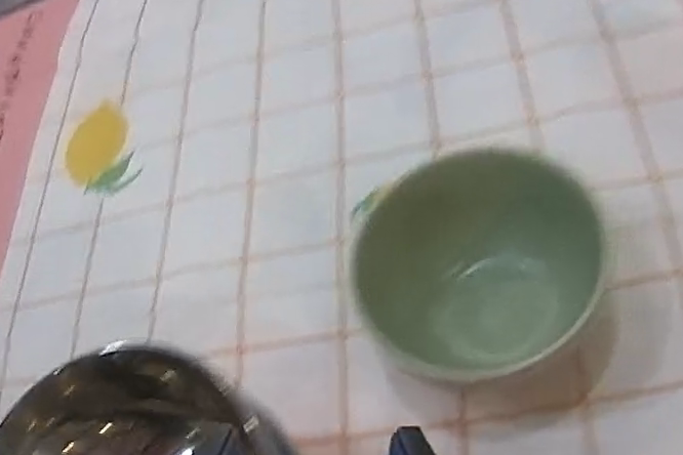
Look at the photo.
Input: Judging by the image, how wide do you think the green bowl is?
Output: 3.8 inches
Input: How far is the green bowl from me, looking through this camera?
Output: 12.5 inches
